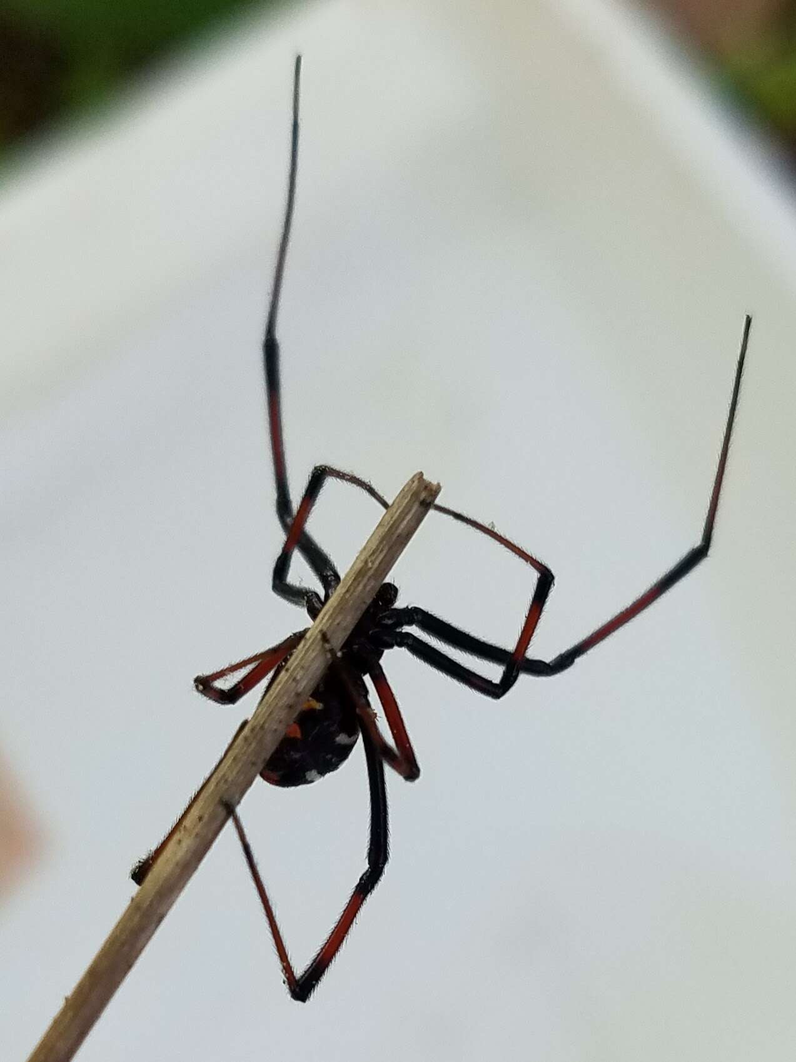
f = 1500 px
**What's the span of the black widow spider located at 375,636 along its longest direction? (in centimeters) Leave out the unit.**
3.7

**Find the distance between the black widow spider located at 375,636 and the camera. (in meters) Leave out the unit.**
0.059

